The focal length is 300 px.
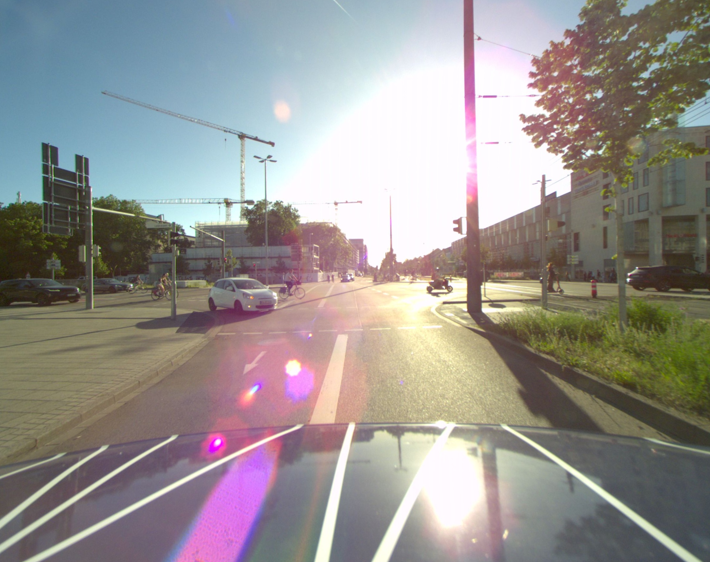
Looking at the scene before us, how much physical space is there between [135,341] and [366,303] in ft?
32.0

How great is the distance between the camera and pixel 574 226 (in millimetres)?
58082

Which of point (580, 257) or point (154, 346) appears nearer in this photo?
point (154, 346)

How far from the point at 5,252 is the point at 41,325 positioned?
257ft

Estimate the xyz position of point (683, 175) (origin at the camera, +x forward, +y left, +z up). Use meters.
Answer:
(40.45, -44.79, 14.38)

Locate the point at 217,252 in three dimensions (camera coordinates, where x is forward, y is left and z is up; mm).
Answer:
(71821, 33786, 7085)

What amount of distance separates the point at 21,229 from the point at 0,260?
313 inches

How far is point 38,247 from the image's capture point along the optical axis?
67805 millimetres

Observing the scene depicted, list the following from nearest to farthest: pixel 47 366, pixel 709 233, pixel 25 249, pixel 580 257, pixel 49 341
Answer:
1. pixel 47 366
2. pixel 49 341
3. pixel 709 233
4. pixel 580 257
5. pixel 25 249

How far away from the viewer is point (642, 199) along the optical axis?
143 feet

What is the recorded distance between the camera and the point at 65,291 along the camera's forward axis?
60.2 ft

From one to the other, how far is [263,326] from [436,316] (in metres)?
5.85

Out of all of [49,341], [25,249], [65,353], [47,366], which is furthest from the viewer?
[25,249]

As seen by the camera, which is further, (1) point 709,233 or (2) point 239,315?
(1) point 709,233

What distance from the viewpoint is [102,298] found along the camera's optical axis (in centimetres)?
2321

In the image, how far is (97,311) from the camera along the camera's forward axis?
14.6 meters

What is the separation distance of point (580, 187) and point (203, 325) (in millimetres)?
69132

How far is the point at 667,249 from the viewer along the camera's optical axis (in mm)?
43919

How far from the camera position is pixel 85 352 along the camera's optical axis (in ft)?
21.9

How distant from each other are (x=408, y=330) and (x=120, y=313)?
44.4 feet

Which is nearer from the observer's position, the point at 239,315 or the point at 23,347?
the point at 23,347

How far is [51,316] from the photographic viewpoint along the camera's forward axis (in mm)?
12908

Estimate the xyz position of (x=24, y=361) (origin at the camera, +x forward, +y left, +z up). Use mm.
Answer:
(5925, 6653, -1606)
